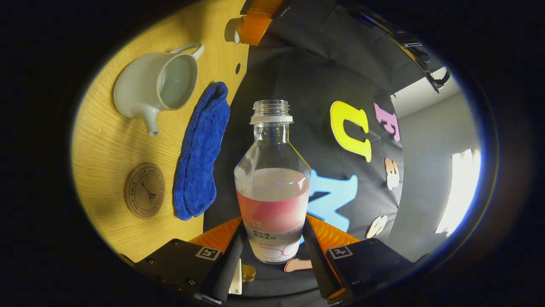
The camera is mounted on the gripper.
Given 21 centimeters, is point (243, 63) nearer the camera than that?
No.

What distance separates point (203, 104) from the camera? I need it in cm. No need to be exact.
25

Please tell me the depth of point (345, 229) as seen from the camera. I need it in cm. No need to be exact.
51

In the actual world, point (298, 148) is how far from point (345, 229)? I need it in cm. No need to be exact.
51

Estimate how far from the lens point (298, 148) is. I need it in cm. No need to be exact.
53

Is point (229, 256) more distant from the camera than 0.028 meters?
Yes.

